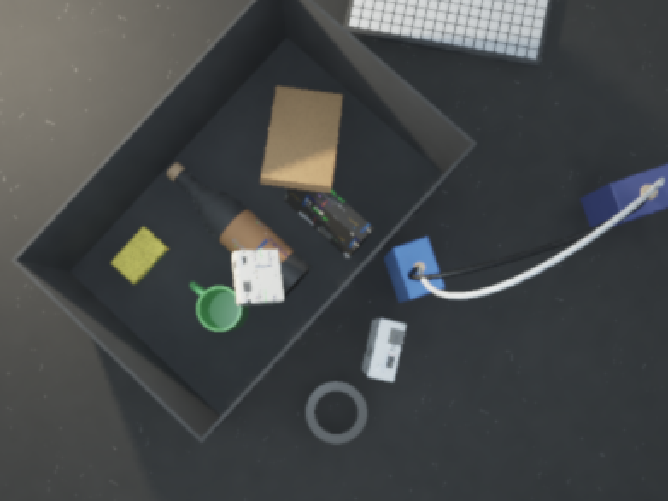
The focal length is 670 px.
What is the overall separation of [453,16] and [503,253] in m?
0.438

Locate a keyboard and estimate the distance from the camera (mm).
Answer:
(448, 14), 1250 mm

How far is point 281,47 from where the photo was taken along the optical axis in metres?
1.253

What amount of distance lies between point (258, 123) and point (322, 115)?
0.451ft

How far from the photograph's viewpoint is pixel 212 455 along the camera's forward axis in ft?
3.834

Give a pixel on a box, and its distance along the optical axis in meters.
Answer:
(383,349), 1.026 meters

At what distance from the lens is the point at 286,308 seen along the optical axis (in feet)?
3.931

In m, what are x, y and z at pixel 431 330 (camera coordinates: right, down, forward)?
(0.172, 0.144, 1.201)

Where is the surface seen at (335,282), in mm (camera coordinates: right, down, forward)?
(2, 59, 1205)

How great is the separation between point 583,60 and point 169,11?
0.763 m

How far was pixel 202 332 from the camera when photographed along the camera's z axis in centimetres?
119.1

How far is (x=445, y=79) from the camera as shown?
4.113 feet

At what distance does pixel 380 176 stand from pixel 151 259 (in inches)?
17.25

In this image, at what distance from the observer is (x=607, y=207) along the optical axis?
1.140 metres

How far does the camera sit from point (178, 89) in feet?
3.388

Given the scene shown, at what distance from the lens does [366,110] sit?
124.2 cm
